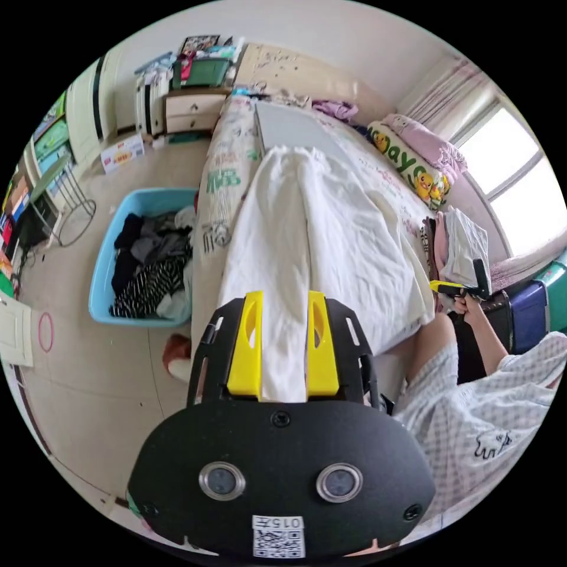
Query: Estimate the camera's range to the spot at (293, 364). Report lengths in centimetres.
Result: 22.8 cm
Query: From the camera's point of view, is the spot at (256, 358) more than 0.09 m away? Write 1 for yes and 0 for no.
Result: 0
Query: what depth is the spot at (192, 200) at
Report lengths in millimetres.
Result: 492 mm
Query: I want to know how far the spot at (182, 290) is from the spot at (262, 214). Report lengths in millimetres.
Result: 339 mm
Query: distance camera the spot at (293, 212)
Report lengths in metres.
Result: 0.312 m
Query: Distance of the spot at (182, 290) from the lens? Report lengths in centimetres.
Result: 44.6 cm
